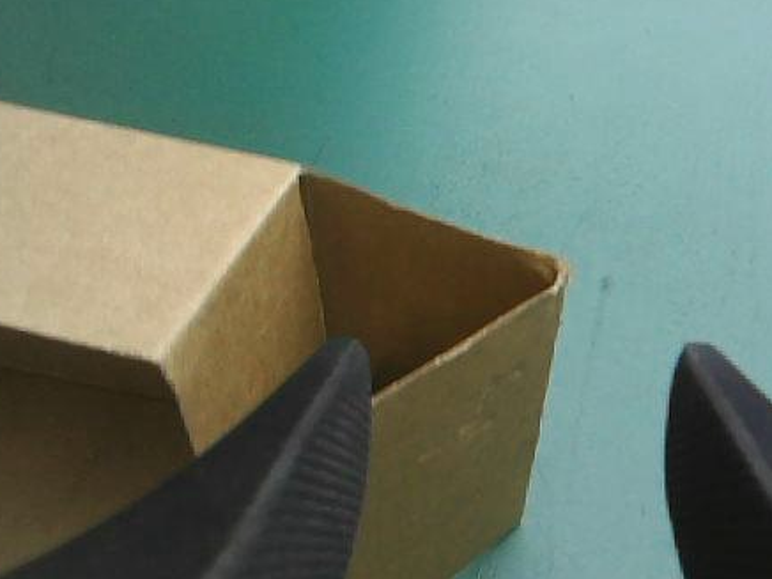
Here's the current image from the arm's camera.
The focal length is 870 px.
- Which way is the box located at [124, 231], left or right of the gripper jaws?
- left
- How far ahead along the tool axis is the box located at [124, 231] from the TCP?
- 14.6 centimetres
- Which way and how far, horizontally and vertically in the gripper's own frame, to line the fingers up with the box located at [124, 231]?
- left: 12.1 centimetres / down: 4.0 centimetres
